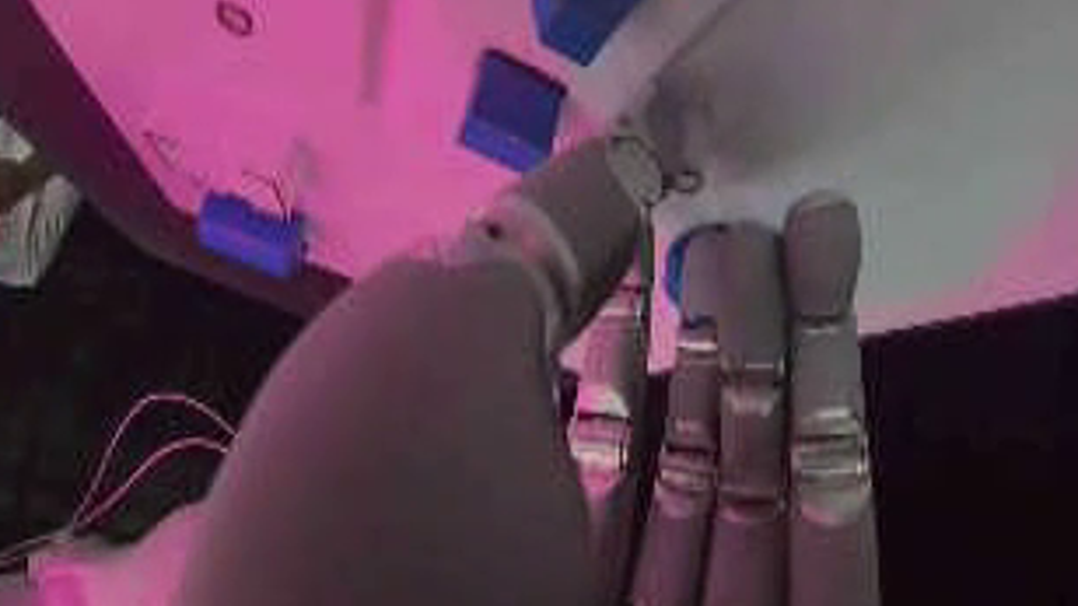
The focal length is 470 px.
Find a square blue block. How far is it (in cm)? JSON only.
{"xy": [512, 117], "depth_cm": 10.1}
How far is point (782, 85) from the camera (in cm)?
9.1
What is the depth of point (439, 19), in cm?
10.1
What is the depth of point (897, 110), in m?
0.08
